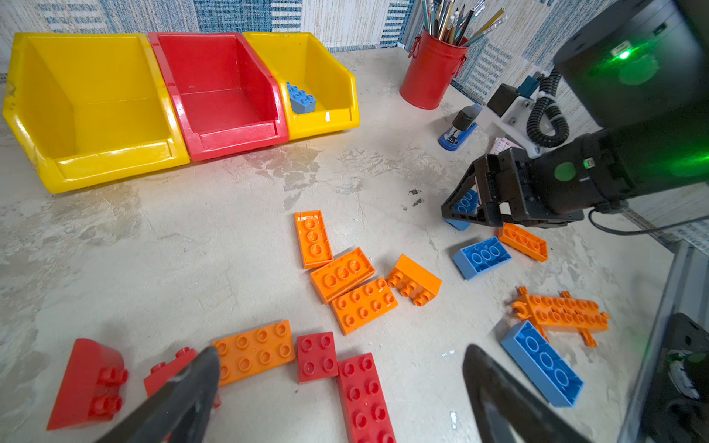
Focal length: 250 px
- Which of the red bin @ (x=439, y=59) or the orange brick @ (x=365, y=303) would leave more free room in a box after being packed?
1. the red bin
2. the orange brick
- 2
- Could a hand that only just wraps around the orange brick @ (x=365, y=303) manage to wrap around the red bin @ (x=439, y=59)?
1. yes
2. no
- 2
